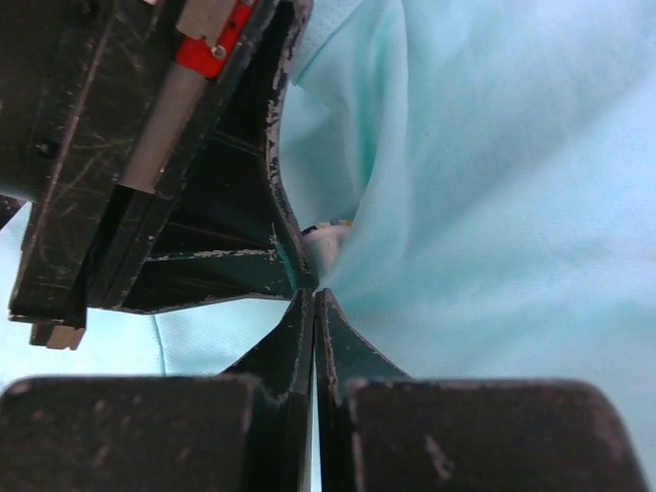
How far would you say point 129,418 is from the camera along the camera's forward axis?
0.104ft

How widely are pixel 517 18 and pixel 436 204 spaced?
3.62 inches

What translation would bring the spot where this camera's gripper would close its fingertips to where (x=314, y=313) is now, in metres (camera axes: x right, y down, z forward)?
(0.001, 0.001, -0.030)

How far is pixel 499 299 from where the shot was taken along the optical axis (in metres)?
0.177

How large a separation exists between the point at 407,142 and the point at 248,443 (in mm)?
174

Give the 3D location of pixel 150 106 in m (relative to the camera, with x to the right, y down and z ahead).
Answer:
(-0.032, -0.025, 0.079)

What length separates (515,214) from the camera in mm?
182

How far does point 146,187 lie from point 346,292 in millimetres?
98

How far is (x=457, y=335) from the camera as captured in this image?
0.177m

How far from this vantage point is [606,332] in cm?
16.7

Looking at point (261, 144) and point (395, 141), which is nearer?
point (261, 144)

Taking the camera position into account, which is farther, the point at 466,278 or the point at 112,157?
the point at 466,278

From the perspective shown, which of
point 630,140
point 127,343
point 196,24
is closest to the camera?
point 196,24

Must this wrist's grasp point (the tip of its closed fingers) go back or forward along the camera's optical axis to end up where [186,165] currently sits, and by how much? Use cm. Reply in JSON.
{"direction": "back", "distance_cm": 5.7}

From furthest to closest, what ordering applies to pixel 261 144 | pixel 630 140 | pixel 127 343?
pixel 127 343 > pixel 630 140 > pixel 261 144

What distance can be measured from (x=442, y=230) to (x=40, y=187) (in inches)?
5.69

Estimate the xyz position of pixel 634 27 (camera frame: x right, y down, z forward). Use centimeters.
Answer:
(12.8, -9.1, 18.5)

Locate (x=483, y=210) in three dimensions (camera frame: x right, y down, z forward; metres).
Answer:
(0.065, -0.015, 0.185)

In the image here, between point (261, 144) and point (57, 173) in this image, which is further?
point (261, 144)

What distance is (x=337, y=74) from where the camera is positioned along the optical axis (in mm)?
189

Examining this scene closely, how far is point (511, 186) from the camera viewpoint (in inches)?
7.27

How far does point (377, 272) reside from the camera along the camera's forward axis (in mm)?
175

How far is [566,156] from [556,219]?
27mm

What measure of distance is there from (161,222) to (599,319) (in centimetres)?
15.9

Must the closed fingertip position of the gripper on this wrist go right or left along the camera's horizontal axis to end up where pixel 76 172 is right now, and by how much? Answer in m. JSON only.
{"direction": "left", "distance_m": 0.043}

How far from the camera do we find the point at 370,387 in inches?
1.32

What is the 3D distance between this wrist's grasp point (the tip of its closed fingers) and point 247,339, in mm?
58
